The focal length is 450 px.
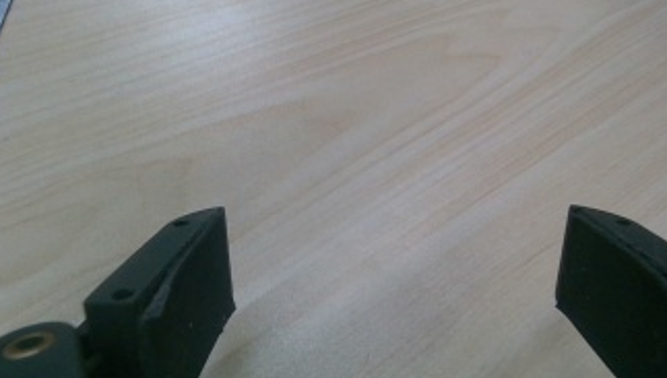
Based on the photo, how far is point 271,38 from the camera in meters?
0.19

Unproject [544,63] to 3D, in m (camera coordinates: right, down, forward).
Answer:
(0.093, -0.055, 0.195)

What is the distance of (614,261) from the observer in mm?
77

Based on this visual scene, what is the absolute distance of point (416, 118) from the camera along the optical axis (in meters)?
0.17

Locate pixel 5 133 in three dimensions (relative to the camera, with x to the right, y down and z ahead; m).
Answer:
(-0.109, -0.018, 0.153)

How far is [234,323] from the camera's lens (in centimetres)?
12.4

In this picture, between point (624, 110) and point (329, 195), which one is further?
point (624, 110)

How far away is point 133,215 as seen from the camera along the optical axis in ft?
0.46

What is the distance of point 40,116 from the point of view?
0.16 m

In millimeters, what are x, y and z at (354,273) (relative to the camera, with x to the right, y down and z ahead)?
(6, 26, 135)

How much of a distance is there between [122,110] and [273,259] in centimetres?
7.9

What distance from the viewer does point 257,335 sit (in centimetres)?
12.3

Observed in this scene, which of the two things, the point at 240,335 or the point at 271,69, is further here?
the point at 271,69

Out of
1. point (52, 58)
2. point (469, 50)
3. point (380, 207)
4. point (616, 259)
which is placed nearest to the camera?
point (616, 259)

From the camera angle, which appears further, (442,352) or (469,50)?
(469,50)

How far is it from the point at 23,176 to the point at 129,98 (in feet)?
0.14

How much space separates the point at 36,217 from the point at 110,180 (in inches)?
0.91

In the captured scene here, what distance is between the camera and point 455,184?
0.511ft

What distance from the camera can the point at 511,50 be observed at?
19.8 centimetres

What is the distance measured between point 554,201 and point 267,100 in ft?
0.36

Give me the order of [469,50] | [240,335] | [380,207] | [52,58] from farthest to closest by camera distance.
[469,50] → [52,58] → [380,207] → [240,335]

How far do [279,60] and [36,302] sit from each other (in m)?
0.12

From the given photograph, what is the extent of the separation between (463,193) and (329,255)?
5.3cm
